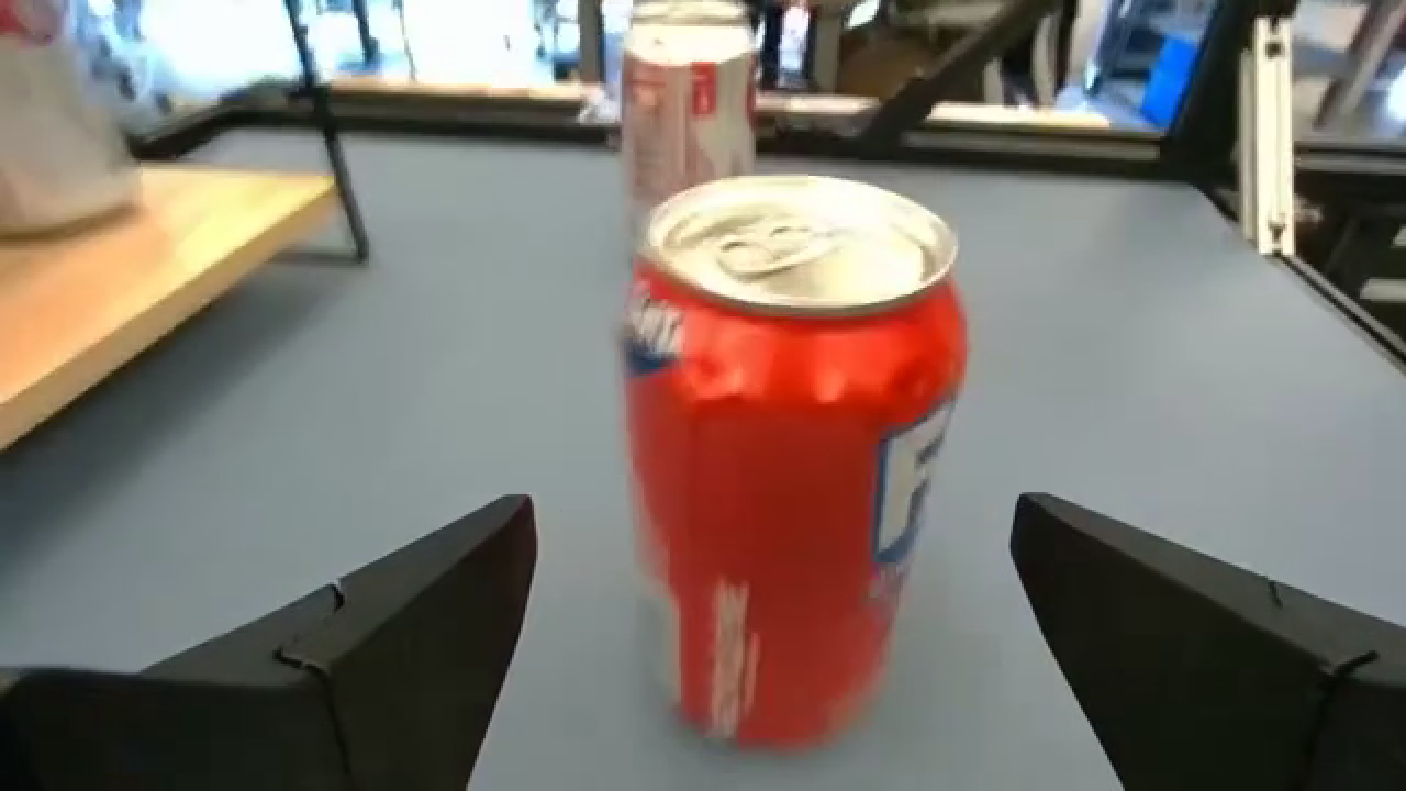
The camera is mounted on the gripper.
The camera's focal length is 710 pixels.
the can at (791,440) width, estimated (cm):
5.6
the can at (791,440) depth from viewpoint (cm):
11.5
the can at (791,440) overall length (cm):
12.8
